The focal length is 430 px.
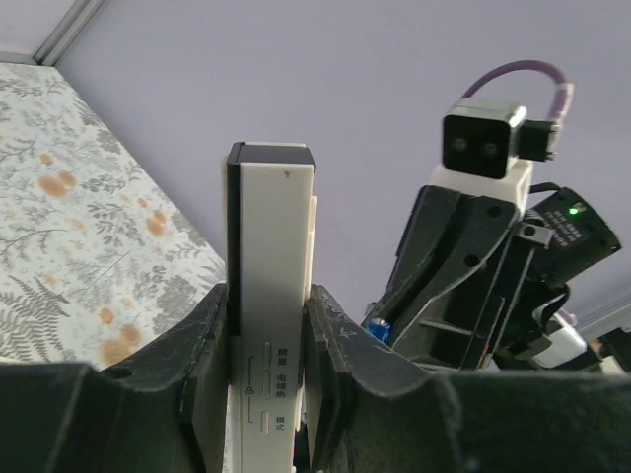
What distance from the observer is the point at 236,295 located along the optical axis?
11.6 cm

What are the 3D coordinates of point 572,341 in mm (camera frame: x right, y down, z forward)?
(292, 120, 506)

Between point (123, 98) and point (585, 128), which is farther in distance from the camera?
point (123, 98)

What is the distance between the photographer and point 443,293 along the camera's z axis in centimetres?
22.1

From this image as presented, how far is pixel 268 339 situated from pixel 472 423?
93 millimetres

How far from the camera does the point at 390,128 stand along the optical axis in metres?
0.759

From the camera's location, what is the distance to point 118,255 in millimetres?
596

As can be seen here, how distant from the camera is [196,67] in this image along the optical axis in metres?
0.762

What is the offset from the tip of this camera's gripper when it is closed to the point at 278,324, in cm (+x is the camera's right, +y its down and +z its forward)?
(0.5, 0.5, -2.8)

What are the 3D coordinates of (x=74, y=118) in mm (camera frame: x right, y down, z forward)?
(-427, -209, 714)

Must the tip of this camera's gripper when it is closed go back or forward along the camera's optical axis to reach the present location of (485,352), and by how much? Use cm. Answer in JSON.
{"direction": "forward", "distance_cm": 10.4}

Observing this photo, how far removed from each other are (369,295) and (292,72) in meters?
0.447

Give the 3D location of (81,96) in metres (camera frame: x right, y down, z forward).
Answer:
(-0.463, -0.278, 0.799)

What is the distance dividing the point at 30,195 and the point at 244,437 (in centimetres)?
53.9

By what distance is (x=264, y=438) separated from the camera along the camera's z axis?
0.136 meters

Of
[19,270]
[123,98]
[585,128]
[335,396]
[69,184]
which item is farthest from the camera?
[123,98]

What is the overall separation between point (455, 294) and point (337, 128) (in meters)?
0.570

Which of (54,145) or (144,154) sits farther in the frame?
(144,154)

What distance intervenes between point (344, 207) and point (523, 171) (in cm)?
54.4

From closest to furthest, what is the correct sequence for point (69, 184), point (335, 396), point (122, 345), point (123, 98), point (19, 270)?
point (335, 396)
point (19, 270)
point (122, 345)
point (69, 184)
point (123, 98)

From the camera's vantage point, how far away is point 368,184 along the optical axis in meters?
0.793

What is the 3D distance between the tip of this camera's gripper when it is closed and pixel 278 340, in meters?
0.028

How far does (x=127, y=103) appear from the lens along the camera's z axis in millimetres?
796

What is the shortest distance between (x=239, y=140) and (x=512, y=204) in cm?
62.8

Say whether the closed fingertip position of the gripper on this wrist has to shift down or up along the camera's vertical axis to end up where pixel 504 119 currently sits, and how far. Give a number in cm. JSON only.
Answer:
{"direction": "up", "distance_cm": 8.7}

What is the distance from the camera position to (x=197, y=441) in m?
0.065
